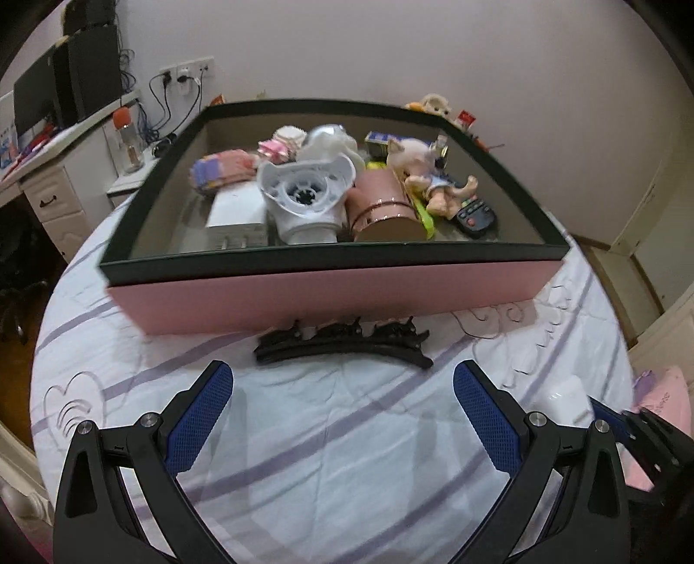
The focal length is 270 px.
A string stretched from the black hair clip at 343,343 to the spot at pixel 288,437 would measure 5.4 centimeters.
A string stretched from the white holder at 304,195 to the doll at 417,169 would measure 9.4 centimeters.
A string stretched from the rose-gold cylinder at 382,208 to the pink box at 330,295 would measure 5.8 centimeters.
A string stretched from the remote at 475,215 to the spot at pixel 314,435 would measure 20.5 centimeters.
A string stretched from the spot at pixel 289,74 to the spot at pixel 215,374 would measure 108.5 centimeters.
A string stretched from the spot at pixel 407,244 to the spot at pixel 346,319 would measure 5.5 centimeters.
